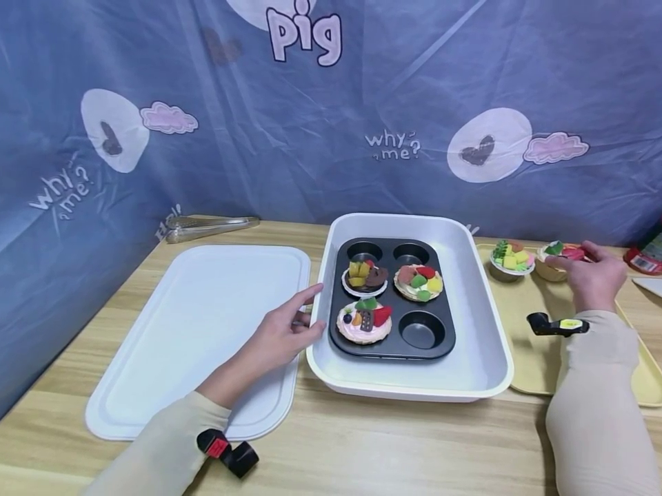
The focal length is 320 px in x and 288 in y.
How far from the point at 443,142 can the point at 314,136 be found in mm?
203

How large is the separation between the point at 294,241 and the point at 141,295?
0.28 metres

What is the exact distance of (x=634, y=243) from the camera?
22.18 inches

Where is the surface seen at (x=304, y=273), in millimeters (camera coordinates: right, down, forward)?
(-47, 51, 574)

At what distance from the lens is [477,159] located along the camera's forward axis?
1.610 ft

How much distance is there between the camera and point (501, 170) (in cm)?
50.4

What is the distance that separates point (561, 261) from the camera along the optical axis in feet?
1.57

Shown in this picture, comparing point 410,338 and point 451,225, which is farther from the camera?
point 451,225

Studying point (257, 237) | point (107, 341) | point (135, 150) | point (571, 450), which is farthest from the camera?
point (257, 237)

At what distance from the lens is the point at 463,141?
46.9 centimetres

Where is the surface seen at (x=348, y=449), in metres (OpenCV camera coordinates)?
(0.020, 0.258, 0.367)

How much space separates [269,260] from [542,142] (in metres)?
0.50

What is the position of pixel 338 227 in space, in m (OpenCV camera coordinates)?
(0.013, -0.043, 0.582)

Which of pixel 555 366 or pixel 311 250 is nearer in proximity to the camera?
pixel 555 366

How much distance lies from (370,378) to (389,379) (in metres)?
0.03

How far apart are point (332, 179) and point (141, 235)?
350mm

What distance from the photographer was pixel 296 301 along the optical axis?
41.7 centimetres

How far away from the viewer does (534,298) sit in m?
0.52

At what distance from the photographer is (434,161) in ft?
1.66

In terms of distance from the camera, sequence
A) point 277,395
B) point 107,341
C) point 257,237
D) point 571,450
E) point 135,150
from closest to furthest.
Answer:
point 571,450
point 277,395
point 107,341
point 135,150
point 257,237

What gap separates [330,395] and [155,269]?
15.70 inches

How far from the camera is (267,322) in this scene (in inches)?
15.65

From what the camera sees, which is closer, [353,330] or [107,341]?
[353,330]
